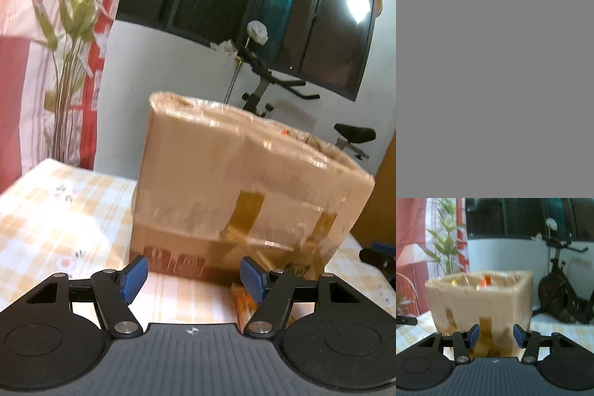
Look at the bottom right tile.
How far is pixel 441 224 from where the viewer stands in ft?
1.987

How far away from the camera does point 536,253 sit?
140.4 cm

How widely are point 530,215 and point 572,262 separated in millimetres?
949

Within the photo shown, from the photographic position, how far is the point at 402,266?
1.501ft

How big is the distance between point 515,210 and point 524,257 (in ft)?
2.445

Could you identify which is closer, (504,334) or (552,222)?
(504,334)

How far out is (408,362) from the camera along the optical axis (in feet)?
0.135

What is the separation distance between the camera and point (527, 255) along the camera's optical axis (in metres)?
1.371

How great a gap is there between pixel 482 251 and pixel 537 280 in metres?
0.860

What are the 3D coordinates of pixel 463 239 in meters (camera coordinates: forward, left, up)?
(0.808, 0.255, 0.465)

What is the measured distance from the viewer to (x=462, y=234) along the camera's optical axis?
0.787 metres

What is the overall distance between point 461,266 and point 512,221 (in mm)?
1061

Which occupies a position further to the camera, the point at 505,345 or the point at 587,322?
the point at 587,322

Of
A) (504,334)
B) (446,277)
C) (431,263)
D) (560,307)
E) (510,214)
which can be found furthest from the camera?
(510,214)

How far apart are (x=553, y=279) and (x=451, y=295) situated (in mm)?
1204

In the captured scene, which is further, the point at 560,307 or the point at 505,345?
the point at 560,307

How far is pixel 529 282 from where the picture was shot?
0.857 ft

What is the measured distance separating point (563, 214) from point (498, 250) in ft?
3.950

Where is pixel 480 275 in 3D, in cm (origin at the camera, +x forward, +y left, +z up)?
(42.9, 5.7, 8.4)

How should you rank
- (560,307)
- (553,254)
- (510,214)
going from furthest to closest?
(553,254) → (510,214) → (560,307)

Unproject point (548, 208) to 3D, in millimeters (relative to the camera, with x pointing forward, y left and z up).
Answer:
(1275, -869, 1463)

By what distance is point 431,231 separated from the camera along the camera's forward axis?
1.839 feet

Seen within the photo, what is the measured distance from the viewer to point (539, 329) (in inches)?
16.15
